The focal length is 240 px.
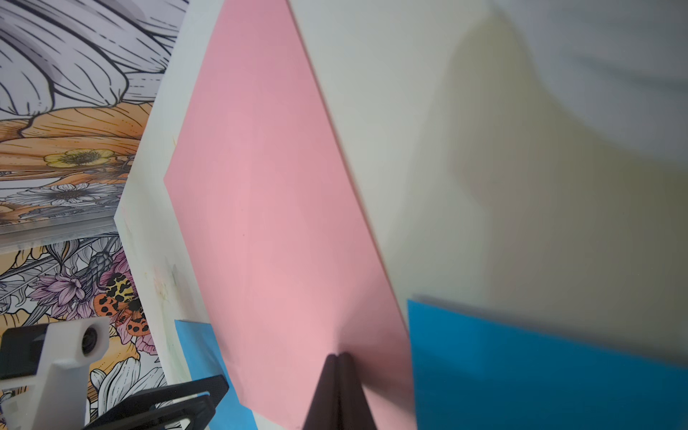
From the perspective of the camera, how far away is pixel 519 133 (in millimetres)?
48

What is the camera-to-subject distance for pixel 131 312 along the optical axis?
0.57 m

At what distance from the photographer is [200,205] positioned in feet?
0.55

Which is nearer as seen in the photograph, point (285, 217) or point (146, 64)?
point (285, 217)

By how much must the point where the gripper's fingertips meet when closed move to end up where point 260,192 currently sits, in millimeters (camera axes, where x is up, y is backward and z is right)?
(64, -18, -37)

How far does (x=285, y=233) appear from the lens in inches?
4.27

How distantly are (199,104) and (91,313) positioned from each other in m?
0.66

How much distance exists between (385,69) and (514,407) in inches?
3.48

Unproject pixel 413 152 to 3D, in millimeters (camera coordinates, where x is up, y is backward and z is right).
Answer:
(17, -62, 19)

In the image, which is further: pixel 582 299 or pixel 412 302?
pixel 412 302

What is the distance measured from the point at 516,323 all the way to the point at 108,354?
30.67 inches

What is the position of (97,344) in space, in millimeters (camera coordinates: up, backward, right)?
(-94, -201, -202)

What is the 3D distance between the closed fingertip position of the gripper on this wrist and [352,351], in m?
0.007

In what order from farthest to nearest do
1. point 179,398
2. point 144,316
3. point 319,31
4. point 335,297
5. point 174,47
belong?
1. point 144,316
2. point 179,398
3. point 174,47
4. point 335,297
5. point 319,31

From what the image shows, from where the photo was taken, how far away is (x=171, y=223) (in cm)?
23.0

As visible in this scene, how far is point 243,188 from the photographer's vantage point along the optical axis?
123mm

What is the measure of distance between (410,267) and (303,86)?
6.5cm

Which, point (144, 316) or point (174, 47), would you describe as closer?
point (174, 47)

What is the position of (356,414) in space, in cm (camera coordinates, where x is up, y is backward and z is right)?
(-4.7, -6.4, 0.5)

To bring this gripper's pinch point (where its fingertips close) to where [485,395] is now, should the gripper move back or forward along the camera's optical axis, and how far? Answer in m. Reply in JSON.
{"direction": "back", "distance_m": 0.028}

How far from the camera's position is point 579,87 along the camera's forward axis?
0.141ft

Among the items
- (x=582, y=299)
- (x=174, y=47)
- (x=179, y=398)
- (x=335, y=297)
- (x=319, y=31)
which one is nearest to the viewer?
(x=582, y=299)

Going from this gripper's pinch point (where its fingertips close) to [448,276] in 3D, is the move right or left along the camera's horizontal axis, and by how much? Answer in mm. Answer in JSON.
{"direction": "right", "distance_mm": 29}

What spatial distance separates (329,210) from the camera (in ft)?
0.29

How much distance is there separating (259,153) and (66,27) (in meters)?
0.13

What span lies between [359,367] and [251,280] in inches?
3.00

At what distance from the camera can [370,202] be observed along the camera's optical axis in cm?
7.5
